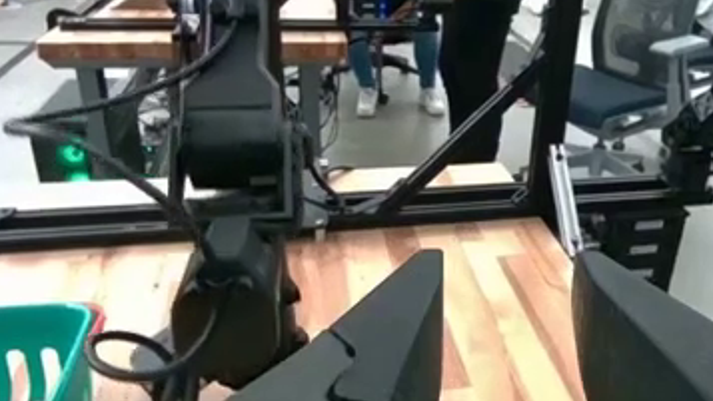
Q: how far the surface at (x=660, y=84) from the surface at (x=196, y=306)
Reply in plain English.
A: The surface at (x=660, y=84) and the surface at (x=196, y=306) sit about 253.2 cm from each other.
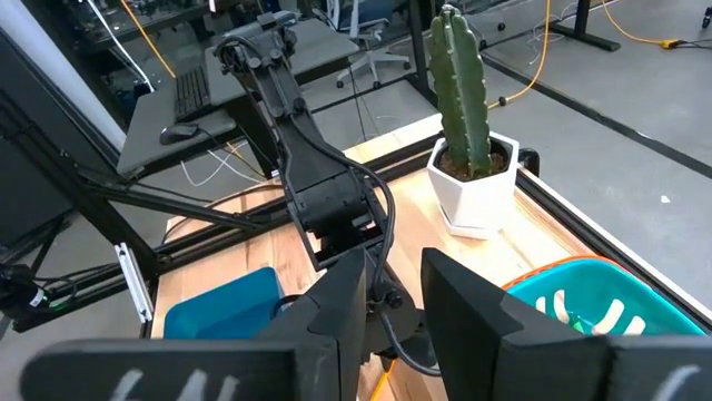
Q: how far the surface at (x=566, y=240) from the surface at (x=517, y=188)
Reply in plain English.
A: The surface at (x=566, y=240) and the surface at (x=517, y=188) sit about 14.2 cm from each other.
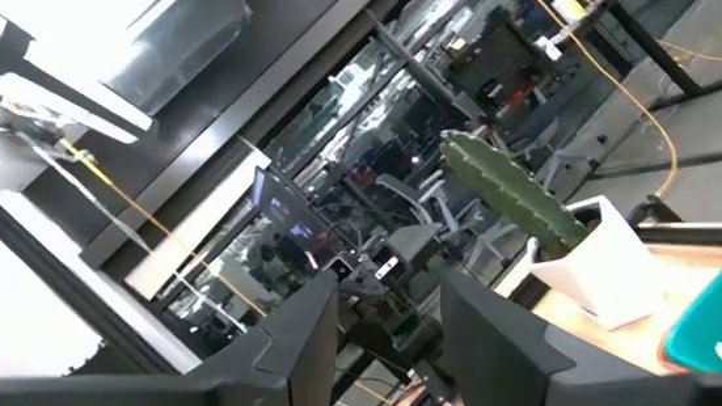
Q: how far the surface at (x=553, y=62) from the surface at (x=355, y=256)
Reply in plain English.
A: The surface at (x=553, y=62) and the surface at (x=355, y=256) sit about 231.9 cm from each other.
